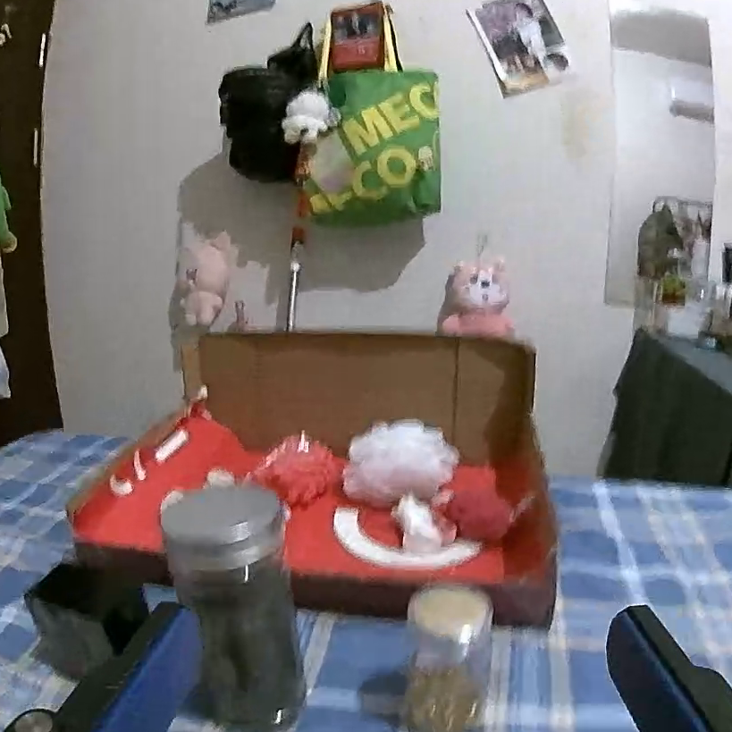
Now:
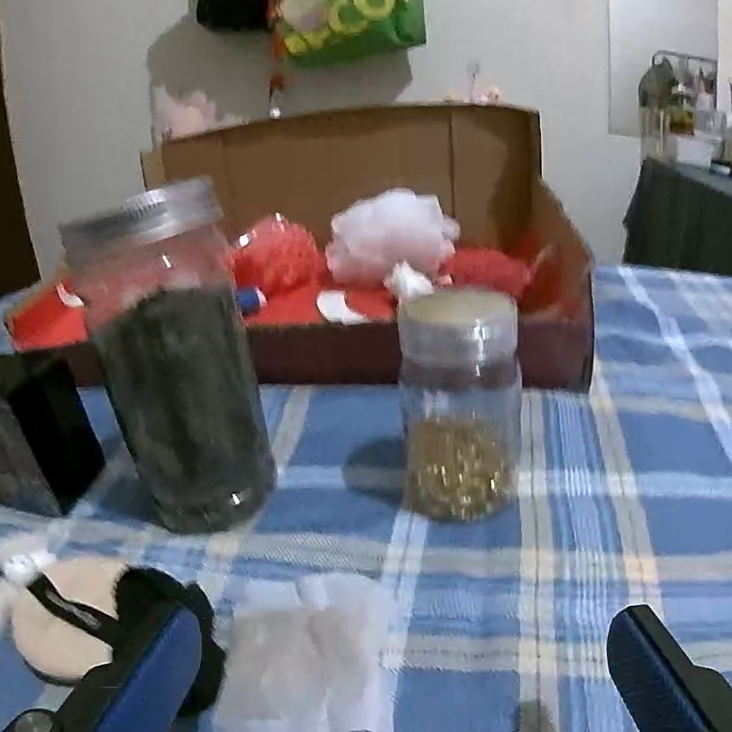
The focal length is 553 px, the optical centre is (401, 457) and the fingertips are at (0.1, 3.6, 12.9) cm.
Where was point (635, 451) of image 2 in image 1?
[577, 687]
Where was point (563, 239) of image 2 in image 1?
[541, 494]
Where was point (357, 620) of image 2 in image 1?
out of view
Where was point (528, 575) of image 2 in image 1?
out of view
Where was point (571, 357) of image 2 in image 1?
[537, 607]
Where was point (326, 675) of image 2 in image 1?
out of view
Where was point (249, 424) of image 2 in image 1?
[293, 668]
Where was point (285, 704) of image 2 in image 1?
out of view
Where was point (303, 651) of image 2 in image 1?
out of view
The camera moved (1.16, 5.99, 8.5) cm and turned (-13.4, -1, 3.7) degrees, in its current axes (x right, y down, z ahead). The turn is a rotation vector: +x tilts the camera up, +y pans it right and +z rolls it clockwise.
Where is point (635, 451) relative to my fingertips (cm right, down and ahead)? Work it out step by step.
In image 1: (577, 687)
Lens distortion: too large to triangulate
Depth ≈ 23.3 cm
Right of the camera ≈ 10.6 cm
Down from the camera ≈ -0.3 cm
Offset = (right, down, depth) - fingertips = (10.6, -0.3, 23.3) - (0.1, 3.6, 12.9) = (10.5, -3.9, 10.4) cm
Between the fingers? no
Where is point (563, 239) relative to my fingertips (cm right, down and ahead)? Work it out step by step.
In image 1: (541, 494)
Lens distortion: too large to triangulate
Depth ≈ 30.0 cm
Right of the camera ≈ 9.6 cm
Down from the camera ≈ -12.9 cm
Offset = (right, down, depth) - fingertips = (9.6, -12.9, 30.0) - (0.1, 3.6, 12.9) = (9.5, -16.5, 17.1) cm
Between the fingers? no
